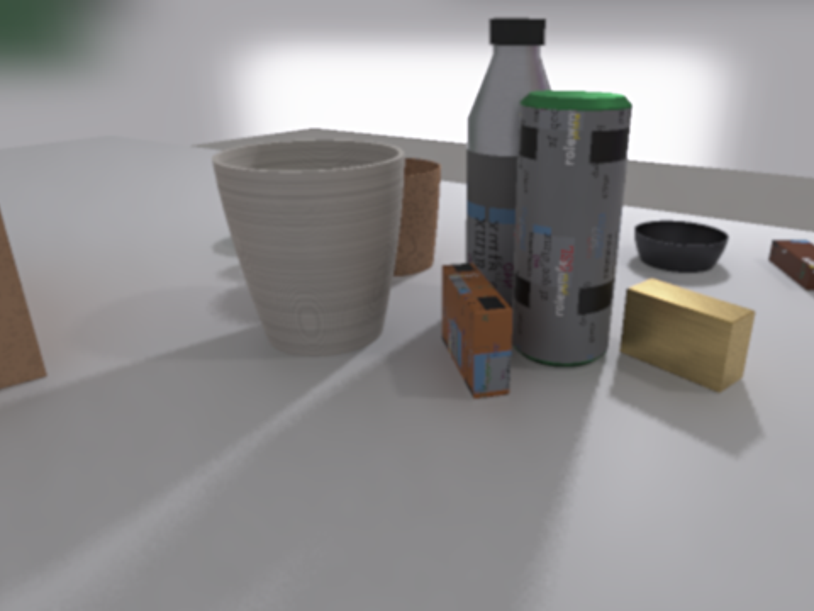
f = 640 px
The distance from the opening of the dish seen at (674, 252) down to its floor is 1.9 centimeters.
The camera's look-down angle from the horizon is 23°.
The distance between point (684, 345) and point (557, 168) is 10.9 centimeters.
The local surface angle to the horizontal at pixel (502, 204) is 90°.
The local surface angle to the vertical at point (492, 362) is 0°.
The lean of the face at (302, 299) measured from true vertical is 10°.
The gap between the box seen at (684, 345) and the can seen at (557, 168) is 0.6 centimeters.
